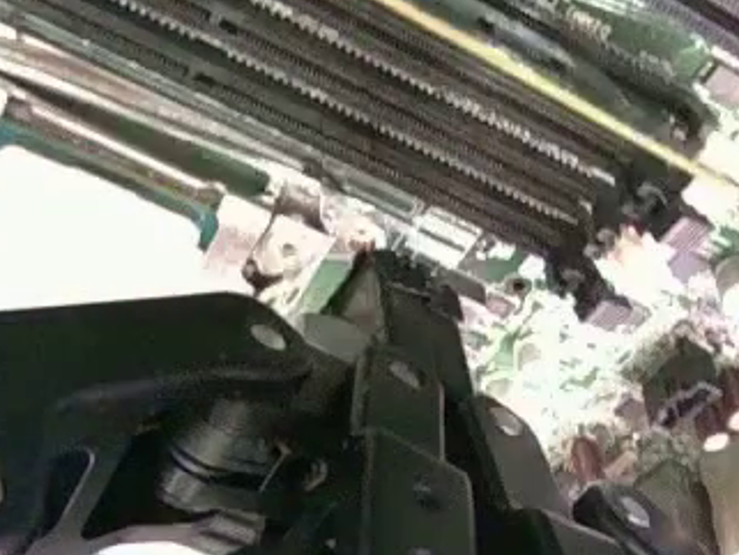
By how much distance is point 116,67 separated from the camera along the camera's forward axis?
0.154m

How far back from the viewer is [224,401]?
10.2 cm

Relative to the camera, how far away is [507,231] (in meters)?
0.168

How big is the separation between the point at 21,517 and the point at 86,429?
1.9cm

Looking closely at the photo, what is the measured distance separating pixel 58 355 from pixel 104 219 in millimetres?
83

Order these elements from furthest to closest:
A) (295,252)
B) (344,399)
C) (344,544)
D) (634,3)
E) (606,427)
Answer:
(606,427), (295,252), (634,3), (344,399), (344,544)

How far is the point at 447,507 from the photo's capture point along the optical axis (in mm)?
90

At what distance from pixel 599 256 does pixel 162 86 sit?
79 millimetres

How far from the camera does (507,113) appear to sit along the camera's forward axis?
6.06 inches

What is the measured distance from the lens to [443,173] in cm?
16.2

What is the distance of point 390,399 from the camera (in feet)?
0.360

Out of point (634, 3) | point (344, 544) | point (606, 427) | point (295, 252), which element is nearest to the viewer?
point (344, 544)

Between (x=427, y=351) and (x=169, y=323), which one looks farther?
(x=427, y=351)

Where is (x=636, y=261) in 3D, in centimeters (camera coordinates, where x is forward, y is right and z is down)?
(15.6, 4.5, -0.2)

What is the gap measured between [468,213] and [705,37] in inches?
1.91

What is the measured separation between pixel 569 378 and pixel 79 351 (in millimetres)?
129

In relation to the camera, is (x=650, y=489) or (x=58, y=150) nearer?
(x=58, y=150)

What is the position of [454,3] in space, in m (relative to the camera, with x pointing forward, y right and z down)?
(0.144, 0.013, -0.041)

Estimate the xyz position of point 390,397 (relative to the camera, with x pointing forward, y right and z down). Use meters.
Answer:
(0.110, 0.002, 0.015)

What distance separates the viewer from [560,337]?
18.8 centimetres

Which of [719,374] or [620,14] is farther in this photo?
[719,374]

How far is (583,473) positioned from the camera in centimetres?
20.5
